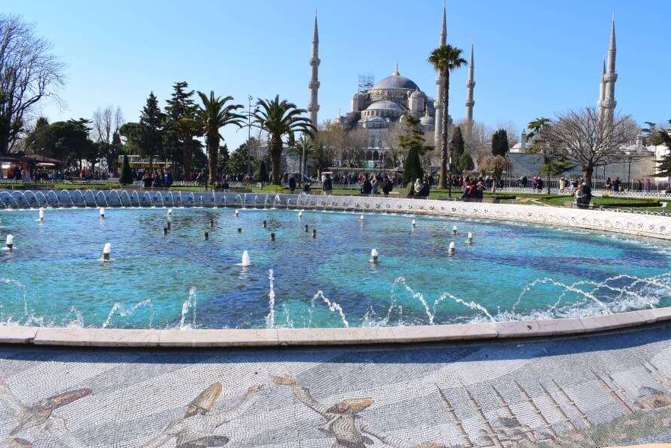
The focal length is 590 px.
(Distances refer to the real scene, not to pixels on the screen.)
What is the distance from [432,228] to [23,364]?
13628 millimetres

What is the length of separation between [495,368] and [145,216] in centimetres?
1592

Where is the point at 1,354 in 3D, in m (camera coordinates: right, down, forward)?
(-2.22, 0.87, 4.01)

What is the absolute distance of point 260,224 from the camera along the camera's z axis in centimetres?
1674

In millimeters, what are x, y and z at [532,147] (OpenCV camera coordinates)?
(16129, -6229, 47894)

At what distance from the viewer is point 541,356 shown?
4.29m

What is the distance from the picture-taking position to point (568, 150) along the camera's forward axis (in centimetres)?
3558

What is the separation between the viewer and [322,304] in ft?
23.6

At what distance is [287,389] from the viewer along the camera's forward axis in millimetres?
3789

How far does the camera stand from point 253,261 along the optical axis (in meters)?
10.3

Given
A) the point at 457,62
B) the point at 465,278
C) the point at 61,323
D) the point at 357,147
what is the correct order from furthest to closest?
the point at 357,147 → the point at 457,62 → the point at 465,278 → the point at 61,323

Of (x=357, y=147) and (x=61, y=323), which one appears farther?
(x=357, y=147)

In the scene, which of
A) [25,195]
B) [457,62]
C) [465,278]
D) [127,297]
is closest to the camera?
[127,297]

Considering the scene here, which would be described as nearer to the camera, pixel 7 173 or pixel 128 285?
pixel 128 285

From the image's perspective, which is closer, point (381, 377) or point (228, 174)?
point (381, 377)

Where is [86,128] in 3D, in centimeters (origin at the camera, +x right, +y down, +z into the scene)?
(-2297, -877, 5508)

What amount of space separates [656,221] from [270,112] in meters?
22.0

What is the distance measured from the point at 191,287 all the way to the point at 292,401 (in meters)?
4.71

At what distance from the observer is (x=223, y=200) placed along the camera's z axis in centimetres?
2415

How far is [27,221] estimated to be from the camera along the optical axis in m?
15.8

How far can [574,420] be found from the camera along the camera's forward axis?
3.70 meters

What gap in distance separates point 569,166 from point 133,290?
41923 millimetres

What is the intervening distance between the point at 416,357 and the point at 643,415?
59.1 inches
